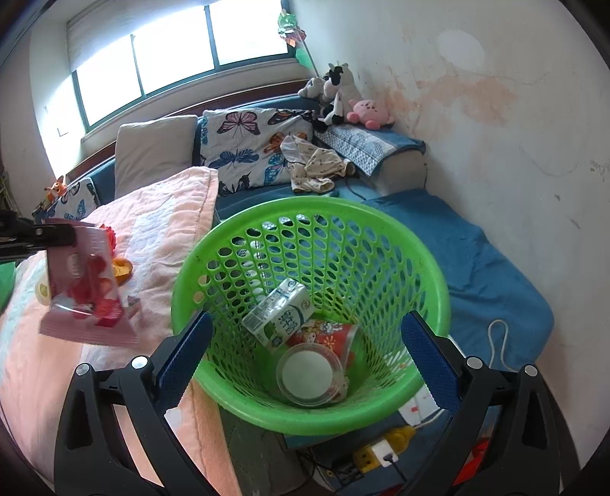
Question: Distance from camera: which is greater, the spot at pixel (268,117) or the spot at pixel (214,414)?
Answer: the spot at pixel (268,117)

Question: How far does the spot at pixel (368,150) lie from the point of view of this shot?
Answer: ~85.5 cm

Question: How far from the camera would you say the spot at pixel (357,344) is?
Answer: ~38.9 cm

